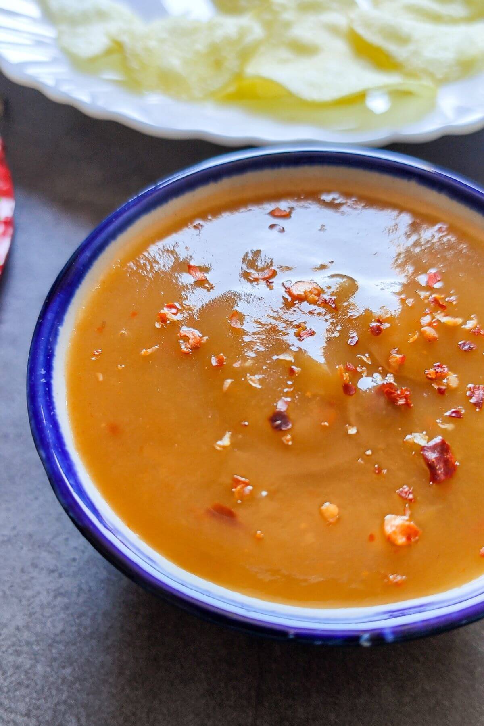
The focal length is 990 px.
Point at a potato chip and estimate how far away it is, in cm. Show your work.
Position in the image: (189, 53)
Opposite edges: (126, 61), (260, 38)
Size in pixels = √((260 − 126)² + (61 − 38)²) = 136 px
Actual size ≈ 4.1 cm
Depth = focal length × actual size ÷ size in pixels = 990 × 4.1 ÷ 136 = 29.8 cm
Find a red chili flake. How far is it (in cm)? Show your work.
Position in the image: (439, 460)
Opposite edges: (436, 436), (442, 480)
Size in pixels = √((442 − 436)² + (480 − 436)²) = 44 px
Actual size ≈ 1.0 cm
Depth = focal length × actual size ÷ size in pixels = 990 × 1.0 ÷ 44 = 22.5 cm
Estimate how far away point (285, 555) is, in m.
0.215
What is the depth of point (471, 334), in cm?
23.5
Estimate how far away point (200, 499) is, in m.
0.219
